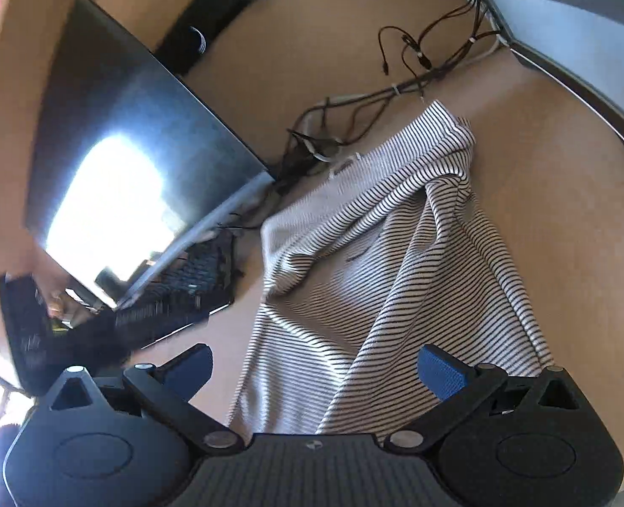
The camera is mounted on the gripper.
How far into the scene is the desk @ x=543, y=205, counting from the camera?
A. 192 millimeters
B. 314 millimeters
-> A
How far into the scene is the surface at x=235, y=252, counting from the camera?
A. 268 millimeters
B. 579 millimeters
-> B
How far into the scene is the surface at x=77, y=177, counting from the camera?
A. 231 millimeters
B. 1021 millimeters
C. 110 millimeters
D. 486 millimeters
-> D
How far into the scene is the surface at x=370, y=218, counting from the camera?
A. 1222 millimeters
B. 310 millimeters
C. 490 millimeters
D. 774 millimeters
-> B
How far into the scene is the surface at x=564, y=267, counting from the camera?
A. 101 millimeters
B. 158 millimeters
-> B
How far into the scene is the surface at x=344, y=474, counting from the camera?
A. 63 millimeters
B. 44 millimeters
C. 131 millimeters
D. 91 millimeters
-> B
